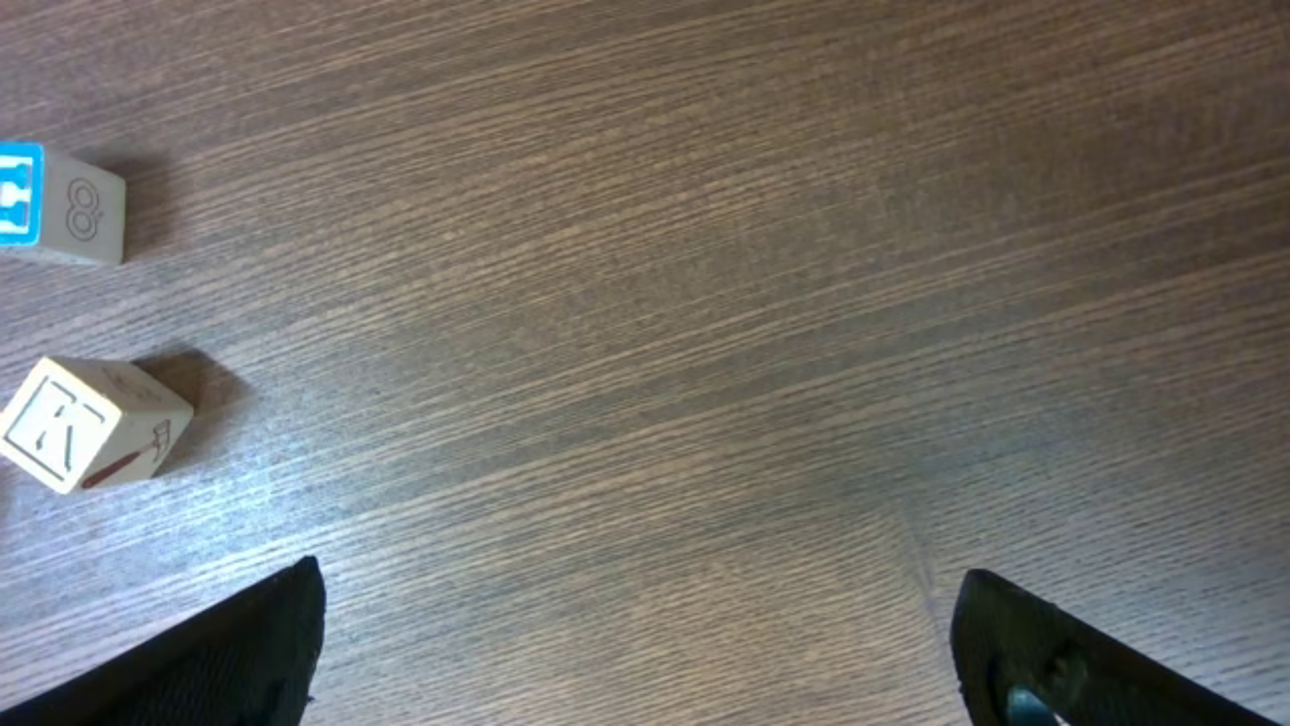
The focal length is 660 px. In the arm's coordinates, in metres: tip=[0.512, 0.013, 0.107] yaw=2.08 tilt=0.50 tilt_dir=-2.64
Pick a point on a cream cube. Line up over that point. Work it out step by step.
Cream cube: at (95, 420)
Where the gripper would land: (639, 496)
Offset right in the image ≈ -0.155 m
Offset up in the image ≈ 0.024 m
Image right, in the arm's axes = (cos(yaw), sin(yaw)) = (cos(2.08), sin(2.08)) = (-0.487, 0.873)
Image up, in the arm's axes = (-sin(yaw), cos(yaw)) = (-0.873, -0.487)
Move = offset right × image right + offset up × image up = -0.155 × (-0.487, 0.873) + 0.024 × (-0.873, -0.487) = (0.055, -0.147) m
Target = tip + move = (0.512, 0.013) + (0.055, -0.147) = (0.567, -0.134) m
Length of the move = √(0.055² + (-0.147)²) = 0.157 m
Lined up to begin with (within 0.02 m)? 0.157 ≥ 0.02, so no
